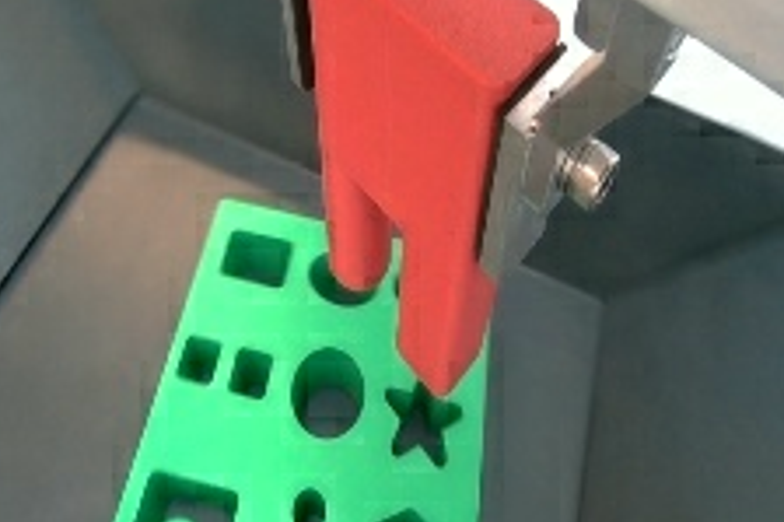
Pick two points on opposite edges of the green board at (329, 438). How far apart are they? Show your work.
Actual span ≈ 22.7 cm
Edge pixels: (158, 389), (477, 481)
Span in the image = √((477 − 158)² + (481 − 389)²) = 332 px
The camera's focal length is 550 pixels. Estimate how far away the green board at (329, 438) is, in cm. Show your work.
Distance from the camera = focal length × actual span ÷ span in the image = 550 × 22.7 ÷ 332 = 37.6 cm
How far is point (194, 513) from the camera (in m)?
0.389
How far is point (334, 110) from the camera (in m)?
0.148
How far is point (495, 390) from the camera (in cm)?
45.3
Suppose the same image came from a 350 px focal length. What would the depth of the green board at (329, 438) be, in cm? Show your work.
Distance from the camera = focal length × actual span ÷ span in the image = 350 × 22.7 ÷ 332 = 23.9 cm
